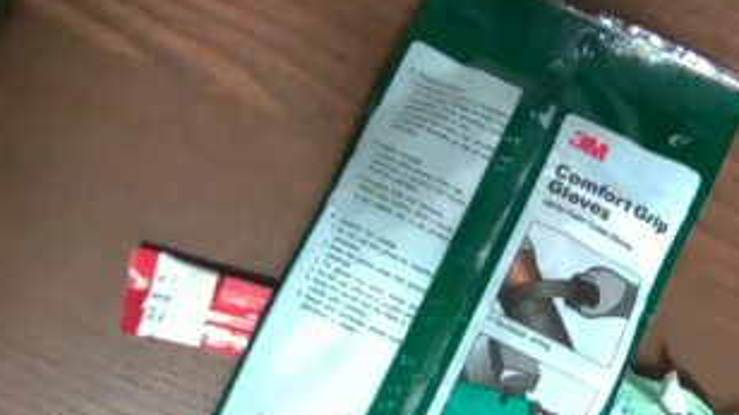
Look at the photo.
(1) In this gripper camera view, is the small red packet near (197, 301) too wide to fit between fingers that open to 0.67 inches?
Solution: yes
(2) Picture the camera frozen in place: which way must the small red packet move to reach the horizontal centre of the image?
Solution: right
